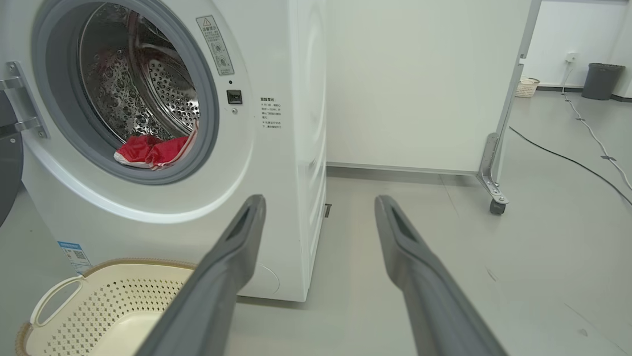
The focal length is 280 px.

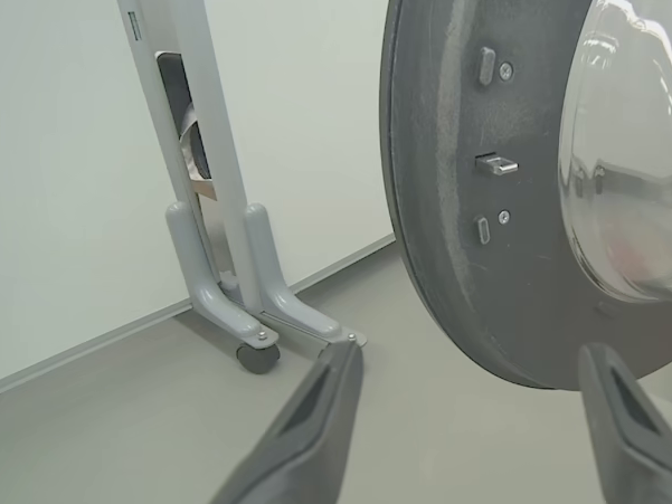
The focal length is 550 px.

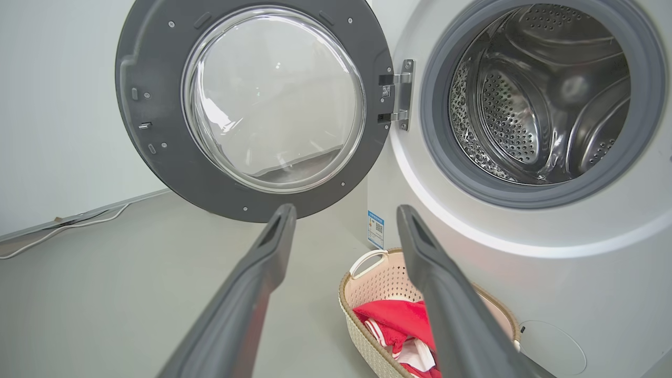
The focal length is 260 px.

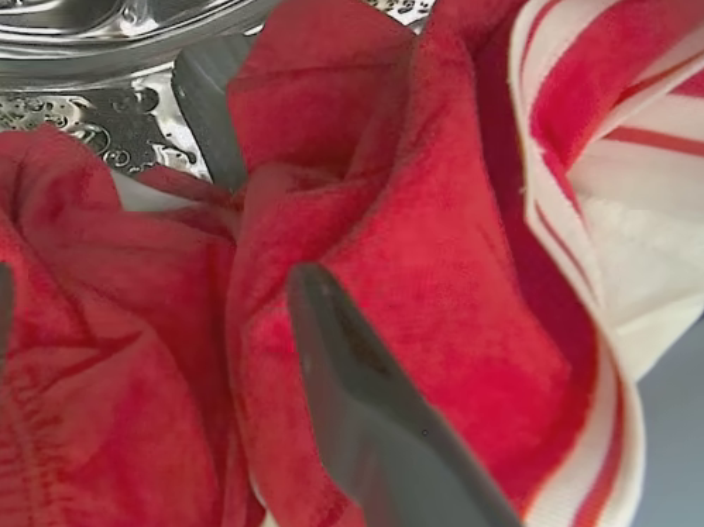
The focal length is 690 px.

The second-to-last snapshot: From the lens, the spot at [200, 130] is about 38 centimetres away.
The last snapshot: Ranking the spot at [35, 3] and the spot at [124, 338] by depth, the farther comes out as the spot at [35, 3].
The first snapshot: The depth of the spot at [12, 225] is 86 centimetres.
